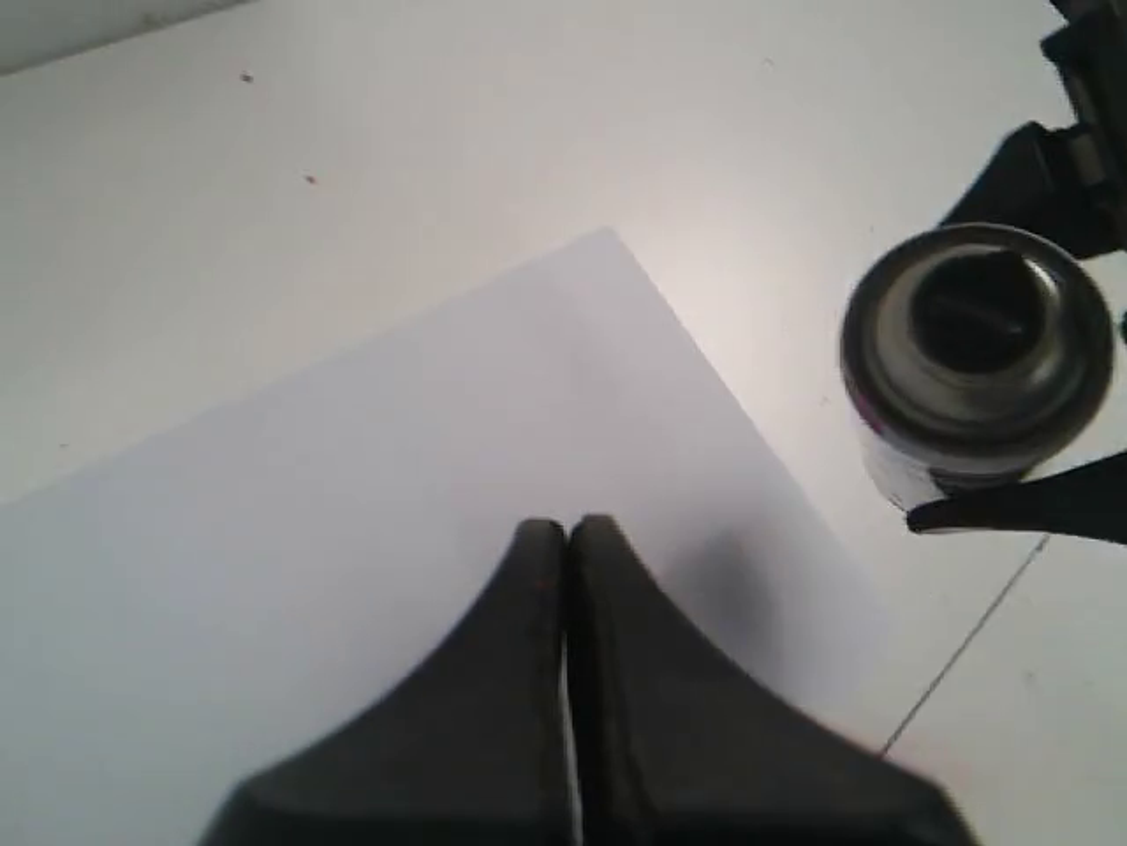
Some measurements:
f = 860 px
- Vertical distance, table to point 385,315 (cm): 0.0
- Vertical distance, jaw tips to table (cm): 20.3
